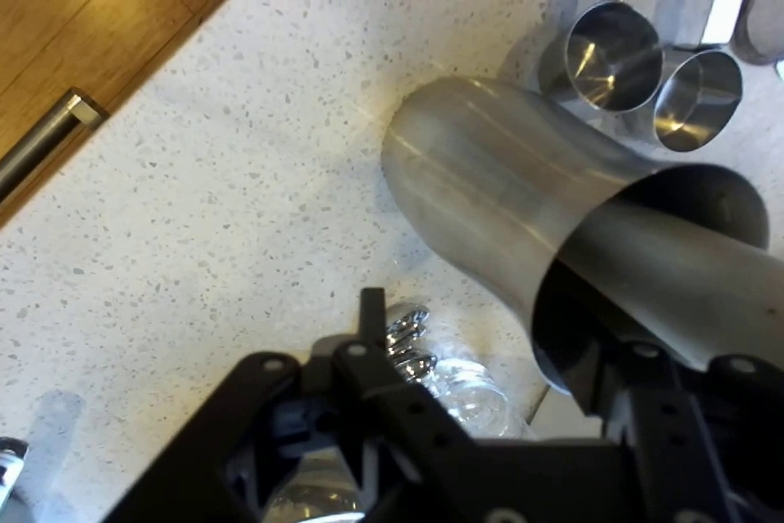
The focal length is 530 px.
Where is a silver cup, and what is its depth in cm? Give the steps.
Location: (602, 59)
Endpoints: (568, 30), (642, 104)
Size in pixels = sqrt((642 - 568)**2 + (104 - 30)**2) = 105 px
Actual size ~ 5.3 cm
Distance = focal length * actual size / size in pixels = 530 * 5.3 / 105 = 26.8 cm
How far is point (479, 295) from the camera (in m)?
0.35
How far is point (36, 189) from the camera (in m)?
0.25
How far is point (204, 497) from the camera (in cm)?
8.1
